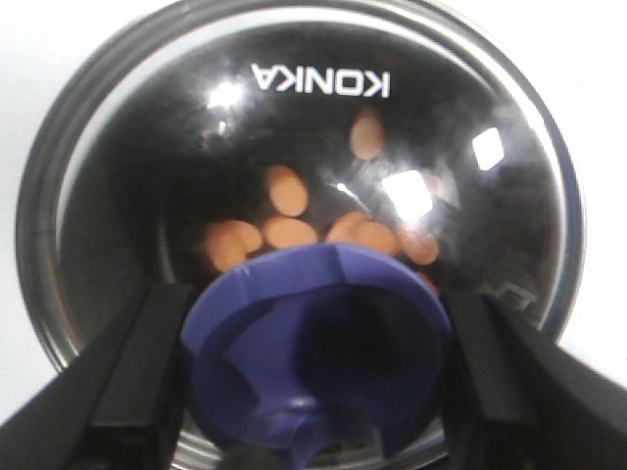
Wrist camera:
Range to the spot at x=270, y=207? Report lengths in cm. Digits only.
22.2
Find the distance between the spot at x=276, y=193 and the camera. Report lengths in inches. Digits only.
8.8
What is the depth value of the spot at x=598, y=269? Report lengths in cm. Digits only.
25.6
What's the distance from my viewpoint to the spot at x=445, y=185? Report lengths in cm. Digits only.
19.7
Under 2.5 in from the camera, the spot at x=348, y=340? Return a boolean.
False
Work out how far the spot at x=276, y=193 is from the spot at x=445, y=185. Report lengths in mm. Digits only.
76
